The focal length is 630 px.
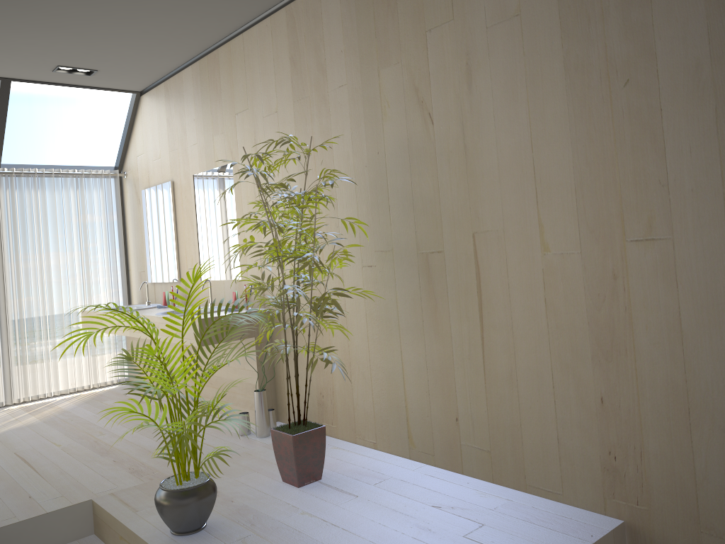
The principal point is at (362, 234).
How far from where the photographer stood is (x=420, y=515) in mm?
2632

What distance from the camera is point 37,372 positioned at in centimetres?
558

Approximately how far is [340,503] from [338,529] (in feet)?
0.86

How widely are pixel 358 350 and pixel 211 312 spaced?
106cm

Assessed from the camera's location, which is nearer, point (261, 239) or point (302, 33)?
point (302, 33)

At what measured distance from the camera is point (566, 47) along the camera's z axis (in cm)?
253

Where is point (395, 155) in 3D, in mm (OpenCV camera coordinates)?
(174, -416, 3309)

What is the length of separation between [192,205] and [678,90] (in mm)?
3875

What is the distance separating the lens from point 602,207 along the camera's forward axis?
245 centimetres

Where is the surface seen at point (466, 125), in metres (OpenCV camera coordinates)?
(0.49, -0.51, 2.94)

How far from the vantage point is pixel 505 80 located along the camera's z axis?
276cm

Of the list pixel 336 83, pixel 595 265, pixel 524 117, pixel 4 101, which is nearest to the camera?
pixel 595 265

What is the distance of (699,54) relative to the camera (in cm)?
215

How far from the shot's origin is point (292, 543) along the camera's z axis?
8.10ft

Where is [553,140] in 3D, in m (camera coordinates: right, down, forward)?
(0.79, -0.39, 2.59)

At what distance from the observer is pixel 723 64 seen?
2097mm

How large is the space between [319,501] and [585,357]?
53.3 inches

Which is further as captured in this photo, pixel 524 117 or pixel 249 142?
pixel 249 142

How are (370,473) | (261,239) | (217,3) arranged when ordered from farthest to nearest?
(261,239) > (217,3) > (370,473)

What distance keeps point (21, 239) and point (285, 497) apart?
13.1 ft

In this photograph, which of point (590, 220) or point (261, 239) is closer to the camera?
point (590, 220)

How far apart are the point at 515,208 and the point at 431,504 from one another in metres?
1.34

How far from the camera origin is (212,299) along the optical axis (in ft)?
15.3
